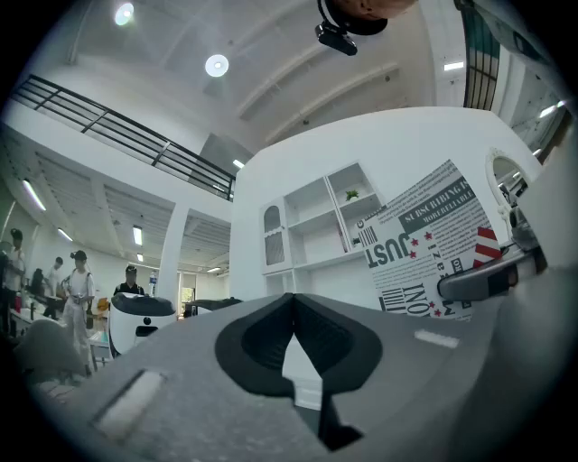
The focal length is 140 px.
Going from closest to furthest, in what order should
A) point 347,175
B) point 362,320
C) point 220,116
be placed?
point 362,320 → point 347,175 → point 220,116

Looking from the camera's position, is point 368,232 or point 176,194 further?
point 176,194

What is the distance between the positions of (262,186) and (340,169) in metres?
1.32

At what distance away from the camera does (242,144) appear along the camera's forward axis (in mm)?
3449

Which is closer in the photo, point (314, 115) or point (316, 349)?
point (316, 349)

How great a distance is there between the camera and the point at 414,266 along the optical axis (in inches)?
5.49

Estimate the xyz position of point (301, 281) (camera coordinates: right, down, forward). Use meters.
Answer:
(0.080, 0.379, 0.952)

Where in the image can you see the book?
(424, 244)

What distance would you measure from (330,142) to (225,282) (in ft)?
20.48

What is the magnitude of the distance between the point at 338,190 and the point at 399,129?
0.93 meters

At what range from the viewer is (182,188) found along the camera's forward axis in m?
1.75

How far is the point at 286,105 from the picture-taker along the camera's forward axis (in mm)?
3218

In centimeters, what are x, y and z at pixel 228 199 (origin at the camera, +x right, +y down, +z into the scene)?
(-122.5, -58.7, 255.8)

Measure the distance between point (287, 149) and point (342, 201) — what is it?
54.19 inches

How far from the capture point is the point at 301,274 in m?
0.98

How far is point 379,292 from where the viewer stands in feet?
0.58

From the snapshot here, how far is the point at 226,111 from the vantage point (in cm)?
319.7

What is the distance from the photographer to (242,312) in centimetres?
7.4
